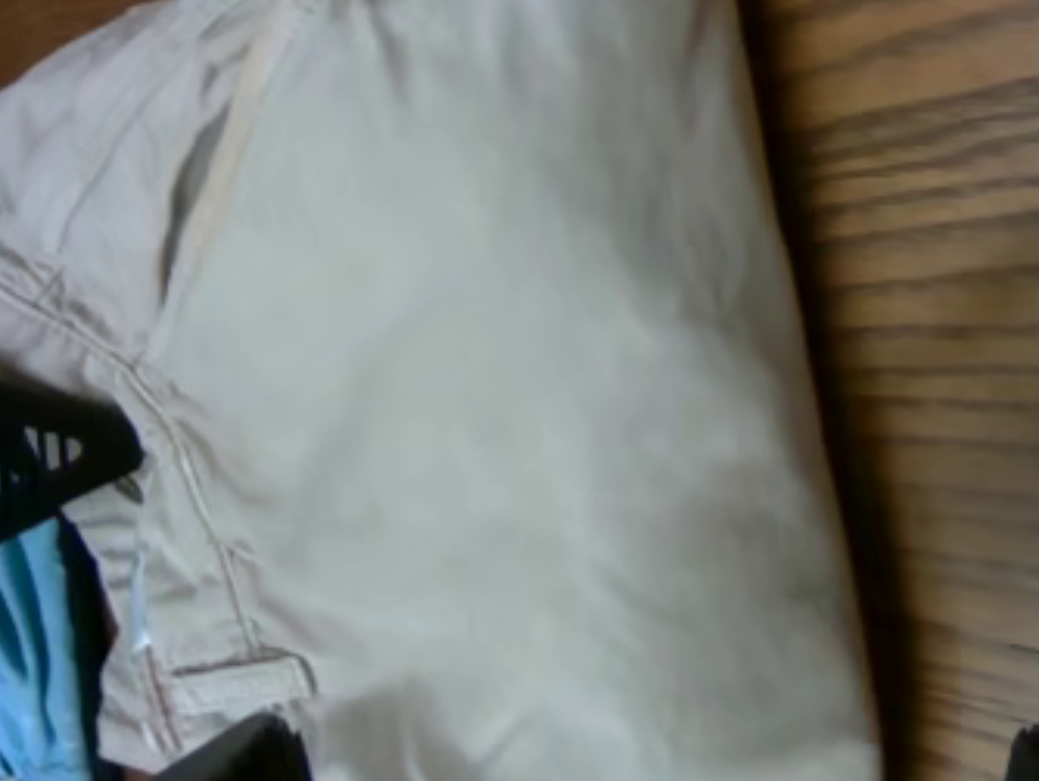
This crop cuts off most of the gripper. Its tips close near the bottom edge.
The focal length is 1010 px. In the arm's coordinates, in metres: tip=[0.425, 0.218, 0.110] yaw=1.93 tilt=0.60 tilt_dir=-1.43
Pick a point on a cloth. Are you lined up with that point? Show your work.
Cloth: pixel (346, 219)
Spot straight below the gripper: (1007, 437)
Error right in the picture ≈ -0.132 m
Error up in the picture ≈ 0.035 m
Picture right, in the arm's axes = (cos(yaw), sin(yaw)) = (cos(1.93), sin(1.93)) = (-0.352, 0.936)
Picture up, in the arm's axes = (-sin(yaw), cos(yaw)) = (-0.936, -0.352)
Move = error right × picture right + error up × picture up = -0.132 × (-0.352, 0.936) + 0.035 × (-0.936, -0.352) = (0.014, -0.136) m
New position = tip + move = (0.425, 0.218) + (0.014, -0.136) = (0.439, 0.082) m
Distance to move = √(0.014² + (-0.136)²) = 0.137 m
Lined up (within 0.02 m)? 0.137 ≥ 0.02, so no
